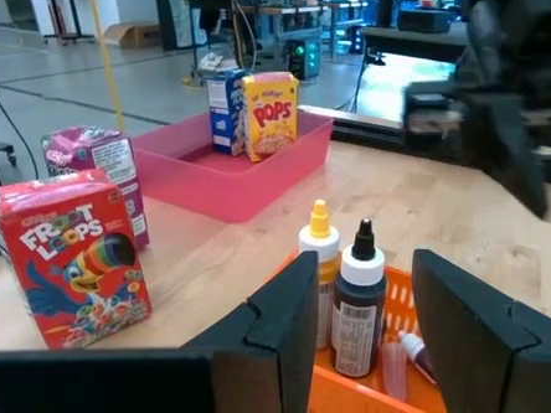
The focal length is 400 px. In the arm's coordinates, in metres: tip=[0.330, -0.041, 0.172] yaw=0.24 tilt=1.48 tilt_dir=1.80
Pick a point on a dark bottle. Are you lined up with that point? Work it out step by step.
Dark bottle: pixel (359, 308)
Going straight down, the gripper lands: below the picture
Gap right in the picture ≈ 0.021 m
Gap up in the picture ≈ 0.110 m
Picture right, in the arm's axes = (cos(yaw), sin(yaw)) = (cos(0.24), sin(0.24)) = (0.971, 0.238)
Picture up, in the arm's axes = (-sin(yaw), cos(yaw)) = (-0.238, 0.971)
Move = gap right × picture right + gap up × picture up = 0.021 × (0.971, 0.238) + 0.110 × (-0.238, 0.971) = (-0.006, 0.112) m
Target = tip + move = (0.330, -0.041) + (-0.006, 0.112) = (0.324, 0.071) m
Length of the move = √((-0.006)² + 0.112²) = 0.112 m
Lined up (within 0.02 m)? 0.112 ≥ 0.02, so no
